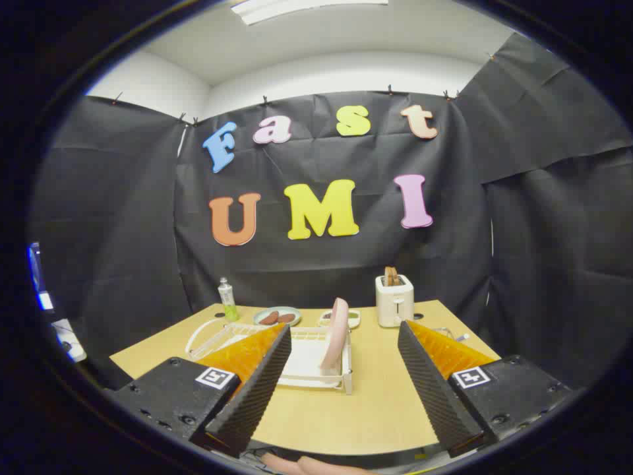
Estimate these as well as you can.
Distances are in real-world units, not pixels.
Query: What's the spatial distance between the spot at pixel (440, 134) and the spot at pixel (184, 251)?
Result: The distance is about 169.2 cm.
Query: Can you measure the spot at pixel (518, 244) to the spot at pixel (463, 303)?
Result: Best guess: 48.2 cm.
Query: Work out how far the spot at pixel (261, 152) is from the spot at pixel (362, 150).
Result: 55.9 cm
Query: From this vantage point, how far off is the spot at pixel (362, 150)?
Result: 101.8 cm, roughly.
